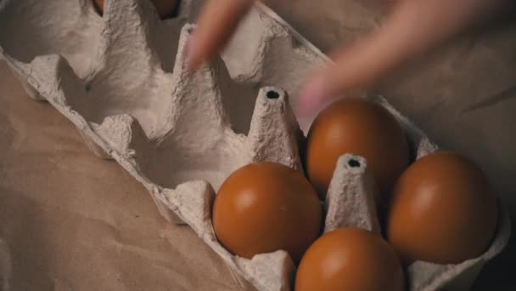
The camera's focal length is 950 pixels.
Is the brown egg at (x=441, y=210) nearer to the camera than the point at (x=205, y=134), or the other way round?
The brown egg at (x=441, y=210).
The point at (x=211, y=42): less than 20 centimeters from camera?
No.
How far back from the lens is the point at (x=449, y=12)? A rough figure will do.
31 centimeters.
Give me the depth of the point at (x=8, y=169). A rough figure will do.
49 centimeters.
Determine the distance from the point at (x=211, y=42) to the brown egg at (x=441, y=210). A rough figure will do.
11 centimeters.
